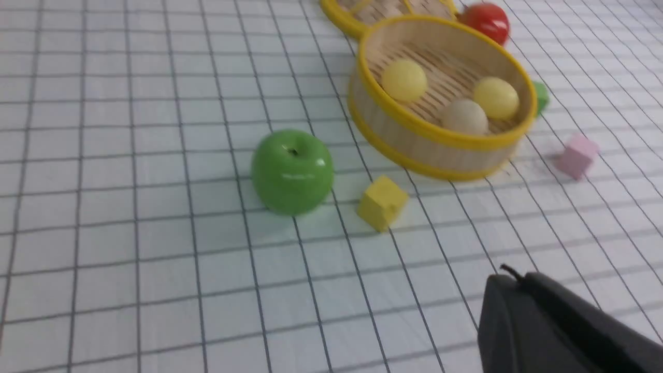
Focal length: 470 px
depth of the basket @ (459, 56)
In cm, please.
65.7 centimeters
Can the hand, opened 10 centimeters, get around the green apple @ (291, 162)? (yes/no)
yes
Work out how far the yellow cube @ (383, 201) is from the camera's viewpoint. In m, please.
0.470 meters
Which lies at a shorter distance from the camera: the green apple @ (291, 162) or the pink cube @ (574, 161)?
the green apple
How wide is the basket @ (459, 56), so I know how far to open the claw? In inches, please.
8.2 inches
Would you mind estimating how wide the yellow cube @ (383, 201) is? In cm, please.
4.4 centimeters
